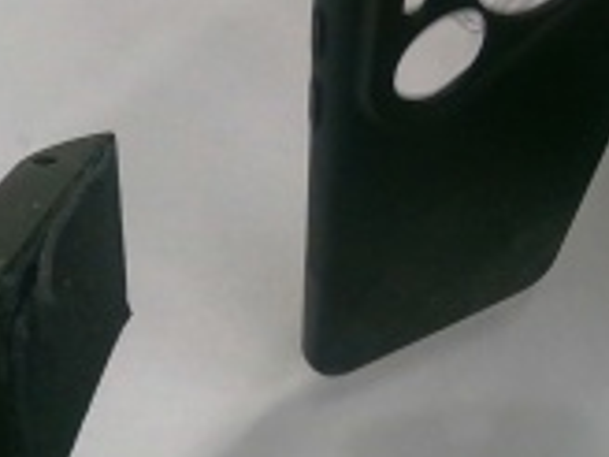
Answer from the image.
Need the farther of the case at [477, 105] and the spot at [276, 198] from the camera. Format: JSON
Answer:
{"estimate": "spot at [276, 198]"}
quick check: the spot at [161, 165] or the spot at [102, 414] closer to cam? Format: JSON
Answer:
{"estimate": "spot at [102, 414]"}
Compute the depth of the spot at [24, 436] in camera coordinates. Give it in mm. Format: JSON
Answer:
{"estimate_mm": 75}
